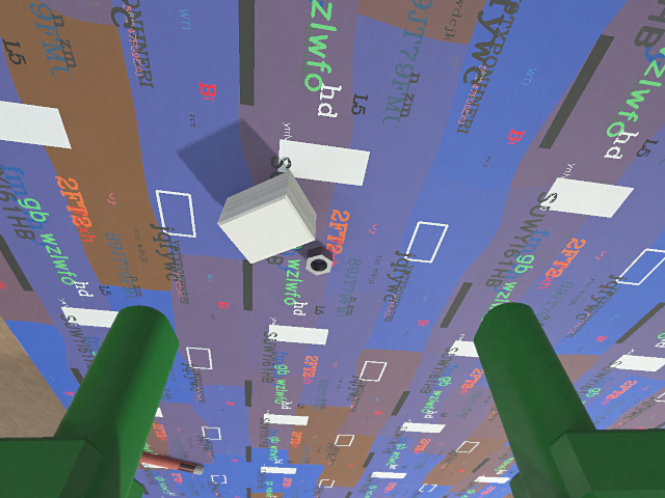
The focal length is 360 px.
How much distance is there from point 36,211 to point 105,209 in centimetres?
4.1

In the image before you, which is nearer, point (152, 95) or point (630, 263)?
point (152, 95)

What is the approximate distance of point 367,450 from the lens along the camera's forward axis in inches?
17.53

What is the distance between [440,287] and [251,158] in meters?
0.156

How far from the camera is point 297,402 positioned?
36.3 centimetres

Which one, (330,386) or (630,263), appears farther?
(330,386)

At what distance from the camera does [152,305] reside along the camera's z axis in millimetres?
266

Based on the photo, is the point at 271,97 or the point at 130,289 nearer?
the point at 271,97

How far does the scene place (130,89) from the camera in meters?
0.167

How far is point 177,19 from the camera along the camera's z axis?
0.149 metres

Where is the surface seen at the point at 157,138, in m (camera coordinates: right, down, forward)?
(-0.089, -0.056, 0.182)

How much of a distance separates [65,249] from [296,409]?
0.257 metres

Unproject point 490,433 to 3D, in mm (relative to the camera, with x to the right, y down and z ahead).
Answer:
(183, 213, 415)

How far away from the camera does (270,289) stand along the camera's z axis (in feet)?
0.839

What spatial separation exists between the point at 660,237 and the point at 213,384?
36.5 centimetres

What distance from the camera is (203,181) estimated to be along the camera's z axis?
198 mm

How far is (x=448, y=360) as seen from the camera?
316 millimetres
